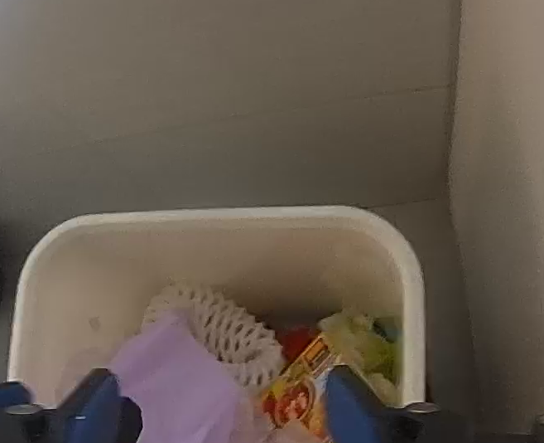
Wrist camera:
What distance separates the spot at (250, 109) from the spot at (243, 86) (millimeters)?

35 millimeters

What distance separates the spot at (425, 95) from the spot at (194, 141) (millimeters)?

217 millimeters

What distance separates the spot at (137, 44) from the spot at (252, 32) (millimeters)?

86 millimeters

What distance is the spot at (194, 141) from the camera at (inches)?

22.7 inches

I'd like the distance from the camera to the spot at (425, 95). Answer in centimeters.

49.9 centimeters

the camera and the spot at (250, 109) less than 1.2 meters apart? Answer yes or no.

Yes

